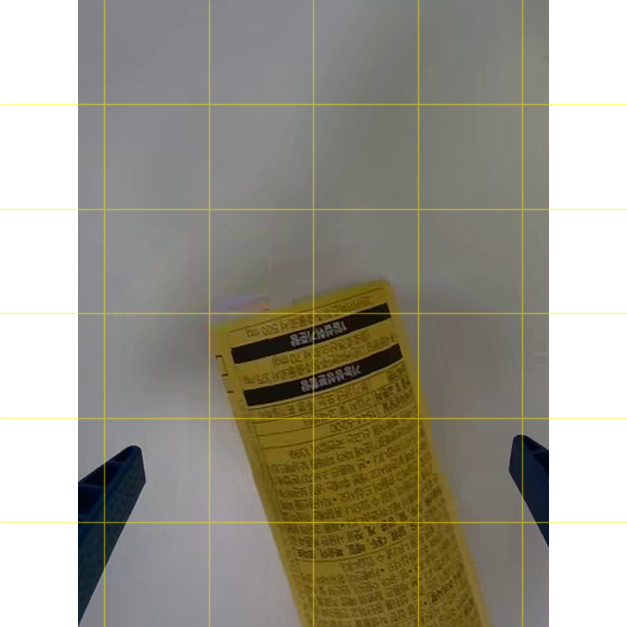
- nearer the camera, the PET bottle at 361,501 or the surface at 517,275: The PET bottle at 361,501.
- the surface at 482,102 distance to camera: 202 mm.
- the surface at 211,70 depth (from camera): 199 mm.
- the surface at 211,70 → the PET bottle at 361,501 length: 170 mm.
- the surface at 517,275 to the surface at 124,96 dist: 174 mm.
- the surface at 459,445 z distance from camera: 206 mm.
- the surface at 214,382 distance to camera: 202 mm.
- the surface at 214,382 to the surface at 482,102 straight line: 158 mm.
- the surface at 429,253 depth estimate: 203 mm.
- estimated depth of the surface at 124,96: 198 mm.
